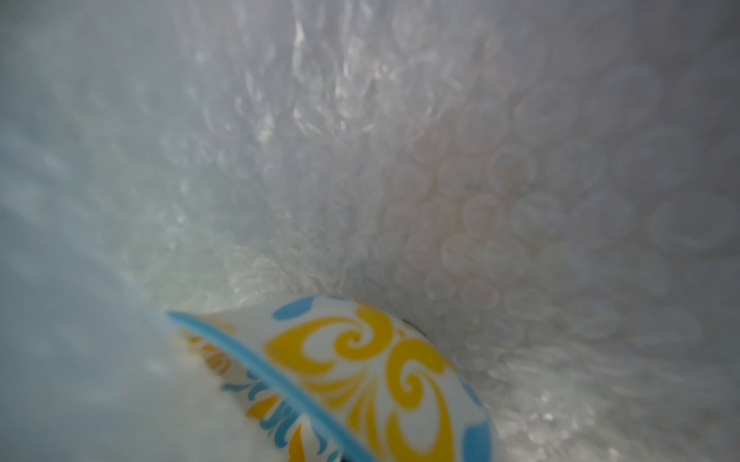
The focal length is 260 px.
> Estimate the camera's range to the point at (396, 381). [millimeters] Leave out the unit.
61
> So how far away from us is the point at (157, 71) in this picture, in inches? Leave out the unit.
4.4
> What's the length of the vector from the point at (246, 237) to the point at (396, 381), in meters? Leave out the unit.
0.097
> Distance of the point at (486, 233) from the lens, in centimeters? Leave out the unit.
6.6
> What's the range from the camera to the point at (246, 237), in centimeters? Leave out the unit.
12.5
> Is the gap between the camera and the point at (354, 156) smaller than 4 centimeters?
nope
